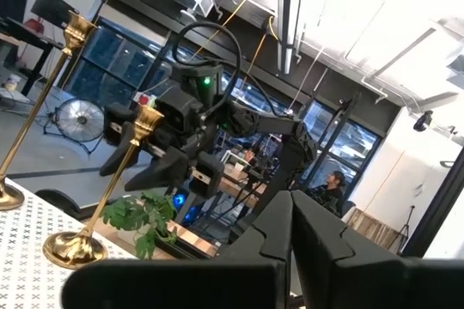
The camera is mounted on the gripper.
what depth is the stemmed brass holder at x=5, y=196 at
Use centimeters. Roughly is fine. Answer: approximately 34 cm
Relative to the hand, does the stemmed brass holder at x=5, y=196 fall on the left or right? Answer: left
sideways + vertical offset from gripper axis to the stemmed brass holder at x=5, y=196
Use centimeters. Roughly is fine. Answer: left: 34 cm, down: 11 cm
